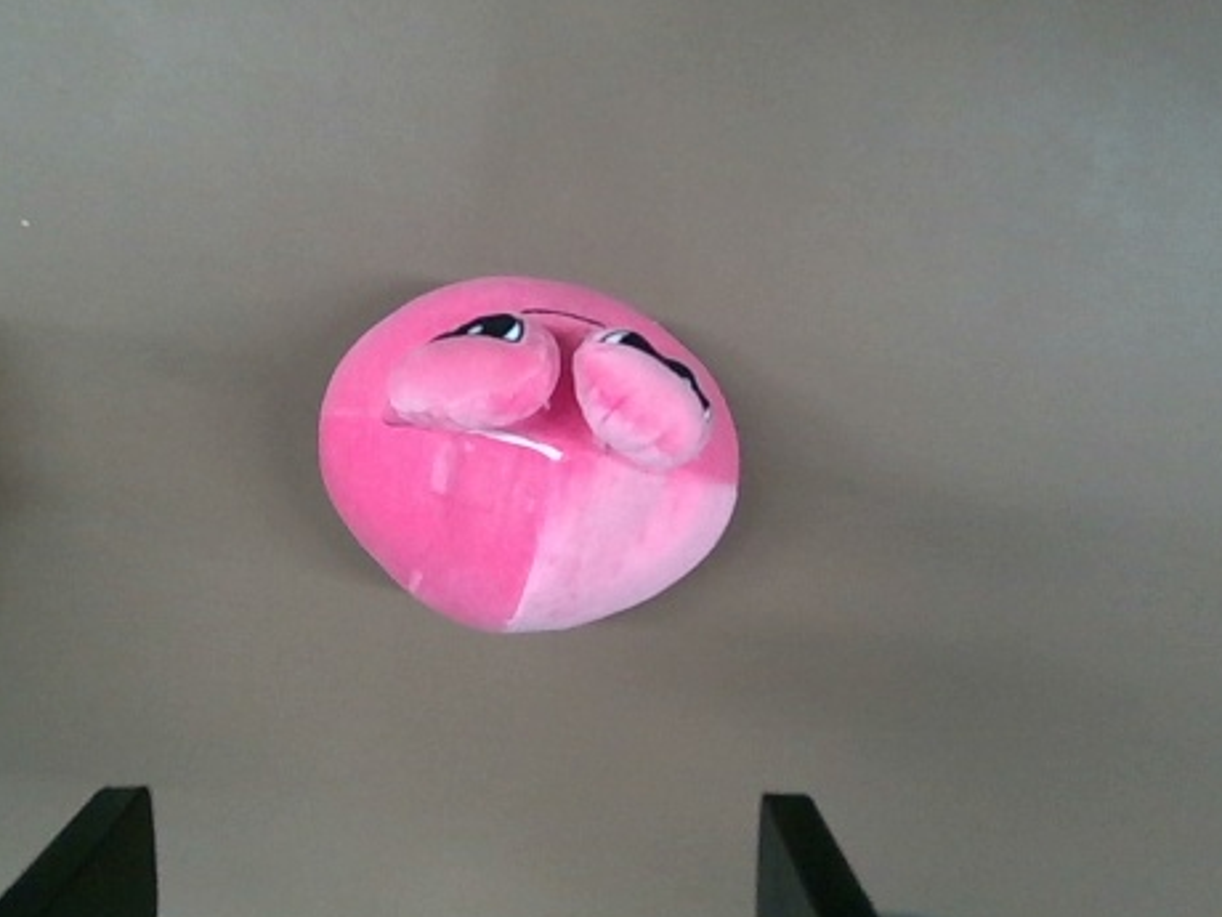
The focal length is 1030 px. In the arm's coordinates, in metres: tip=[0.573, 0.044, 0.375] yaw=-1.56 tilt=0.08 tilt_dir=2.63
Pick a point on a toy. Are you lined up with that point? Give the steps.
Toy: pixel (532, 455)
Where the gripper would land: (525, 485)
Error right in the picture ≈ 0.003 m
Error up in the picture ≈ 0.012 m
Picture right, in the arm's axes = (cos(yaw), sin(yaw)) = (cos(-1.56), sin(-1.56)) = (0.011, -1.000)
Picture up, in the arm's axes = (-sin(yaw), cos(yaw)) = (1.000, 0.011)
Move = error right · picture right + error up · picture up = 0.003 · (0.011, -1.000) + 0.012 · (1.000, 0.011) = (0.012, -0.003) m
Goal = tip + move = (0.573, 0.044) + (0.012, -0.003) = (0.585, 0.041) m
Length of the move = √(0.012² + (-0.003)²) = 0.012 m
Lined up (within 0.02 m)? 0.012 < 0.02, so yes
